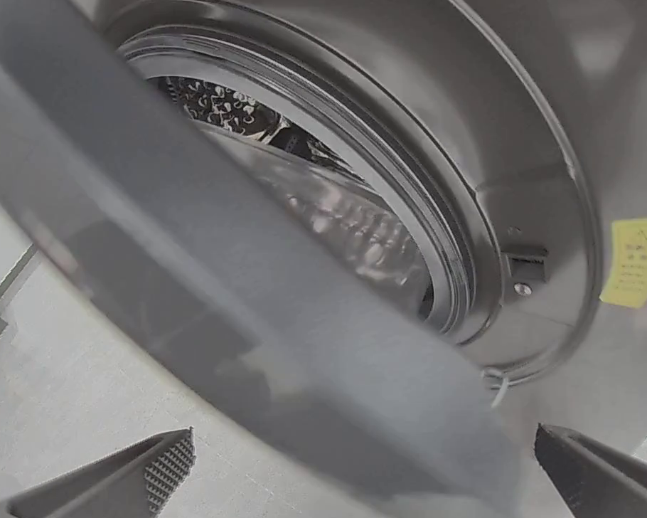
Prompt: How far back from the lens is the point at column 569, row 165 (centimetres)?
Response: 9.6

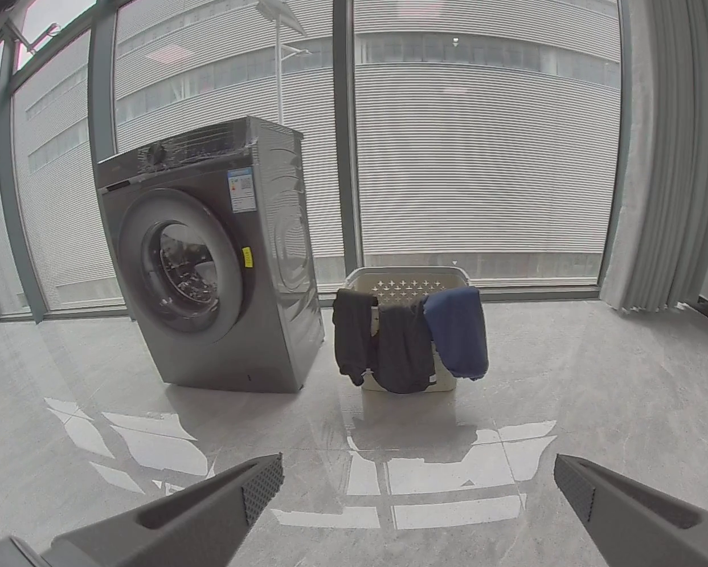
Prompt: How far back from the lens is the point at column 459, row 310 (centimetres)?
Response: 72.7

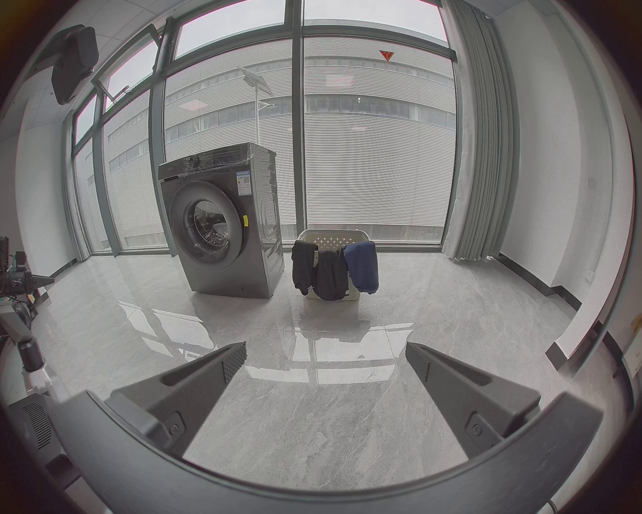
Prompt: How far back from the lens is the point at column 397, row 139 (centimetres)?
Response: 124.7

